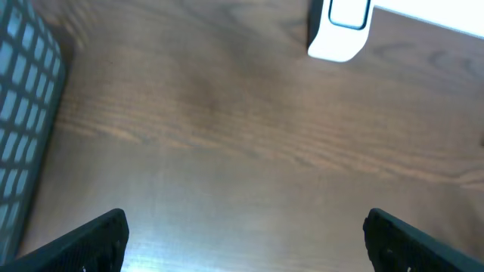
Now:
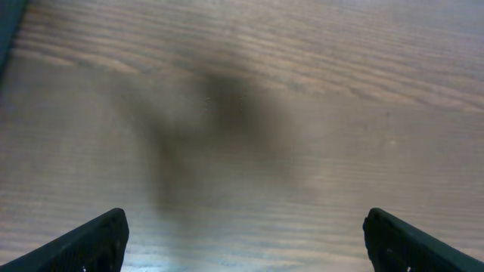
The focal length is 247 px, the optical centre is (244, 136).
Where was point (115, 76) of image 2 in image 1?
[124, 144]
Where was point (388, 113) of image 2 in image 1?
[320, 177]
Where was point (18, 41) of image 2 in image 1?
[59, 116]
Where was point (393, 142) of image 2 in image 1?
[319, 199]
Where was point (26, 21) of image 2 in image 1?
[64, 100]
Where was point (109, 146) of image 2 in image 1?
[118, 195]
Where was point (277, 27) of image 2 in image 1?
[246, 106]
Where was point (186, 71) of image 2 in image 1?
[174, 141]
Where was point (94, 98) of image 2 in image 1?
[109, 160]
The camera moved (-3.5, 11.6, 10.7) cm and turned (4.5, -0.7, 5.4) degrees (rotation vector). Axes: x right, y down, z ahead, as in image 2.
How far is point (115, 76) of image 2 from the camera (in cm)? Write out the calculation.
Match in image 1: (124, 144)
Lens distortion: small
With the camera's turn undone = (124, 144) rotated by (-4.5, 0.7, -5.4) degrees = (129, 175)
Parallax in y = 175 − 76 = 99 px
Pixels from centre = 175 − 136 = 39 px
Depth = (focal length × move down − pixels from centre × move ahead) ÷ parallax = (247 × 11.6 − 39 × 10.7) ÷ 99 = (2865.2 − 417.3) ÷ 99 = 2447.9 ÷ 99 = 24.7 cm
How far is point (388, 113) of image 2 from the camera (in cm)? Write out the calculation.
Match in image 1: (320, 177)
Lens distortion: small
With the camera's turn undone = (320, 177) rotated by (-4.5, 0.7, -5.4) degrees = (329, 190)
Parallax in y = 190 − 113 = 77 px
Pixels from centre = 190 − 136 = 54 px
Depth = (focal length × move down − pixels from centre × move ahead) ÷ parallax = (247 × 11.6 − 54 × 10.7) ÷ 77 = (2865.2 − 577.8) ÷ 77 = 2287.4 ÷ 77 = 29.7 cm
